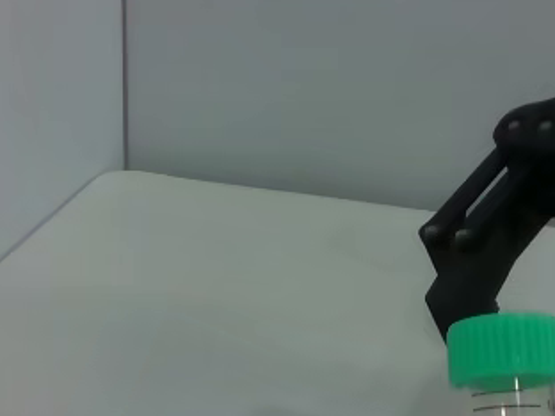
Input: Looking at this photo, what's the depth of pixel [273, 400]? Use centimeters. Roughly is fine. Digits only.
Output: 55
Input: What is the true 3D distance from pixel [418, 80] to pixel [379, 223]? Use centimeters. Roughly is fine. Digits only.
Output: 11
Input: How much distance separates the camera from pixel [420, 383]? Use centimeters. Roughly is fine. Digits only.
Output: 58
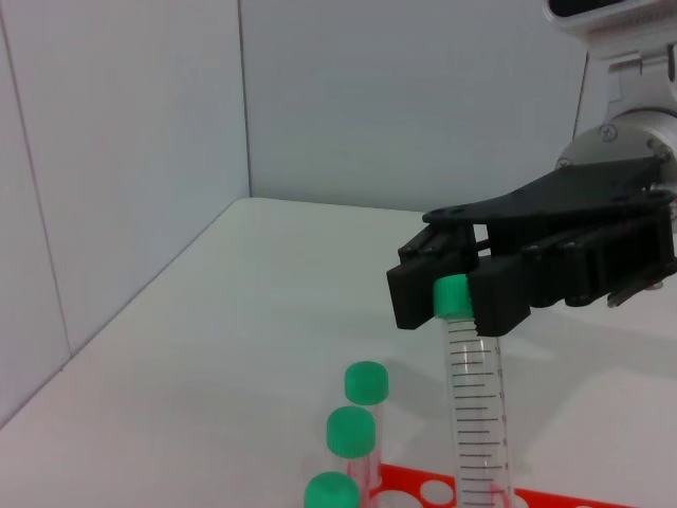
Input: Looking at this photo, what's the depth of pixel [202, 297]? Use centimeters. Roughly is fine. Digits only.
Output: 60
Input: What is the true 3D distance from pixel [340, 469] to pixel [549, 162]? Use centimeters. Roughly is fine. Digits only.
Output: 57
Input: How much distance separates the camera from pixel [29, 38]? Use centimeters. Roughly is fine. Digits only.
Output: 42
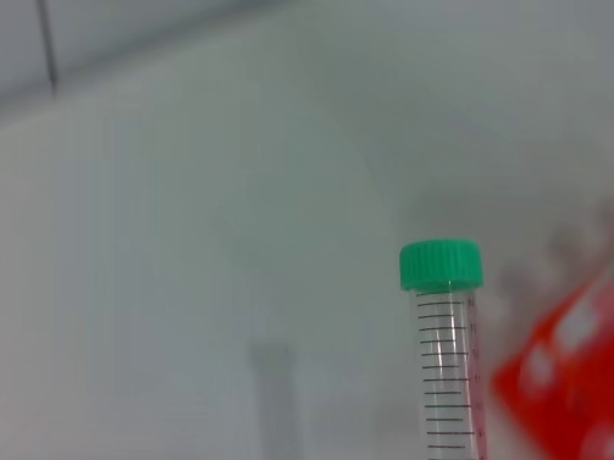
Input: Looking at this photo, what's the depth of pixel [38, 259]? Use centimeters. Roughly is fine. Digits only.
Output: 35
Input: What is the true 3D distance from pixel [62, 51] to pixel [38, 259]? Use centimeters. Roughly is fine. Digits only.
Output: 12
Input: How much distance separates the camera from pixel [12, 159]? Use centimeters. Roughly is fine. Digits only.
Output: 38
